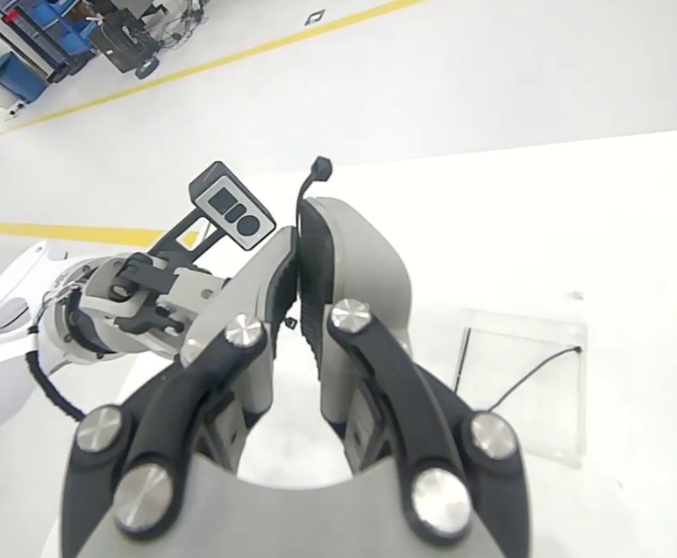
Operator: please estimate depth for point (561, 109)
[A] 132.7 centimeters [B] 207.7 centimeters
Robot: [A] 132.7 centimeters
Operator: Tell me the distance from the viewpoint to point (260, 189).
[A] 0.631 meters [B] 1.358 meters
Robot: [A] 0.631 meters
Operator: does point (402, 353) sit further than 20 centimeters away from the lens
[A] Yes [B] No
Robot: [B] No
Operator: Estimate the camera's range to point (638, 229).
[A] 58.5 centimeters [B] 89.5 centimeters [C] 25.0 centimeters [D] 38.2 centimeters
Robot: [D] 38.2 centimeters
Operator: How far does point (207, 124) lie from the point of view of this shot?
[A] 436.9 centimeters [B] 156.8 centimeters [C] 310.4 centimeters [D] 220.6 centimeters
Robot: [D] 220.6 centimeters
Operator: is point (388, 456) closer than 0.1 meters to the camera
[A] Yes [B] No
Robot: [A] Yes
